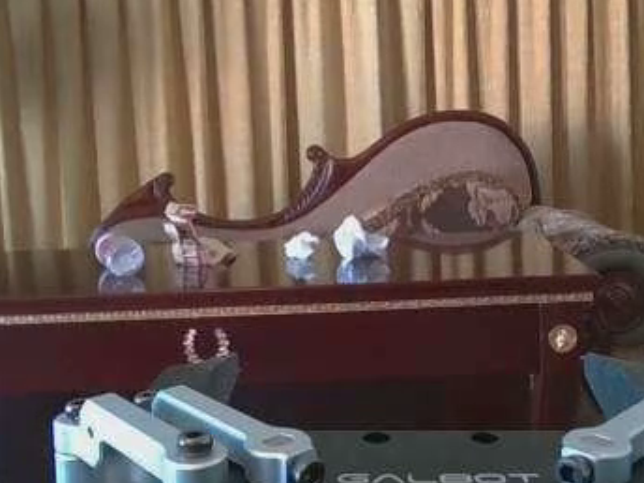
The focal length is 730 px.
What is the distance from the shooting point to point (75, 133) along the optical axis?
10.732 feet

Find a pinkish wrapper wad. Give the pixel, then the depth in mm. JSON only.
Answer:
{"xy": [193, 244], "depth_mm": 1295}

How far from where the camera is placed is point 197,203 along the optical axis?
3.21 m

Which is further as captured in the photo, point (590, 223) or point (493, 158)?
point (493, 158)

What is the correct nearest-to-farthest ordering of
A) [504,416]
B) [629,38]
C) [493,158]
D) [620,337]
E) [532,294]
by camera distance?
[532,294], [504,416], [620,337], [493,158], [629,38]

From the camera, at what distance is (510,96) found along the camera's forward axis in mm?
3168

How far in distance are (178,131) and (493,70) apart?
1.41 meters

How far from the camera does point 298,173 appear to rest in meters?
3.22

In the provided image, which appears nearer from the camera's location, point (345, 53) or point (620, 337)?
point (620, 337)

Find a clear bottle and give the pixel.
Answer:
[118, 255]

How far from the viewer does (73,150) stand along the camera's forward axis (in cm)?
328.4

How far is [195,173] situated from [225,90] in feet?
1.27

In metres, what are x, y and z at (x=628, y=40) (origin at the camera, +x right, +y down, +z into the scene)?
(1.343, -0.884, 3.069)

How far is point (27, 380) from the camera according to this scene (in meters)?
1.16

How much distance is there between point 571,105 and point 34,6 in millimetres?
2376

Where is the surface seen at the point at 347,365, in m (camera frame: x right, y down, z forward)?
(0.040, 0.188, 1.124)

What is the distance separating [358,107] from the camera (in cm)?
314.3

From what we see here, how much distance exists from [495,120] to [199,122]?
1.31 m

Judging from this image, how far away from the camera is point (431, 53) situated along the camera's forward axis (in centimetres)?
316.5
